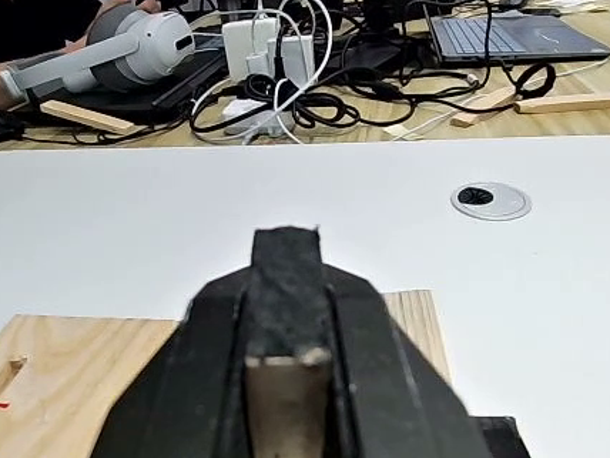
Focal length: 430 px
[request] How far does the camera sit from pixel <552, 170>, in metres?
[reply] 0.384
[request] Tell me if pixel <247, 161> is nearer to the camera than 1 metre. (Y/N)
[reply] Y.
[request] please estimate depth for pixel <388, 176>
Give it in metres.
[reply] 0.403
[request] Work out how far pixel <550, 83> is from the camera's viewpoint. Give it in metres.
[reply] 0.531
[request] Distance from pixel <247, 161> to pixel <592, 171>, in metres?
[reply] 0.312
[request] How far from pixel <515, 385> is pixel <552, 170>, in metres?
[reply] 0.241
